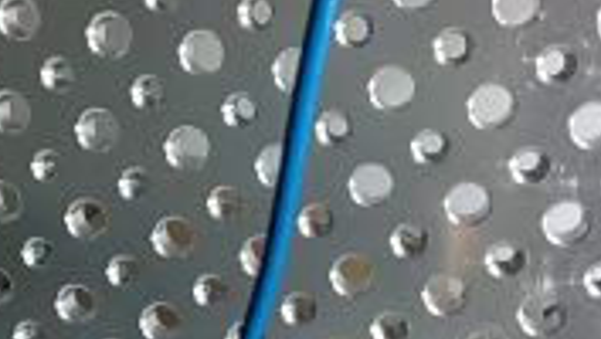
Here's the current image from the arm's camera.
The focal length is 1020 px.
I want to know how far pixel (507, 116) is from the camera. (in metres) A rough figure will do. 0.21
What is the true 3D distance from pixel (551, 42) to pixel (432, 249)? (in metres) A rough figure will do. 0.05
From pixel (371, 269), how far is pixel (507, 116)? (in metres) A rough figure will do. 0.04
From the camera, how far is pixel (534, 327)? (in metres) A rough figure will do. 0.22
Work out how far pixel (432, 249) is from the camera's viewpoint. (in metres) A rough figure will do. 0.22
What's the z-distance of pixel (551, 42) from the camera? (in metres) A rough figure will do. 0.21
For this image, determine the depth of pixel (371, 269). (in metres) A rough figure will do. 0.22
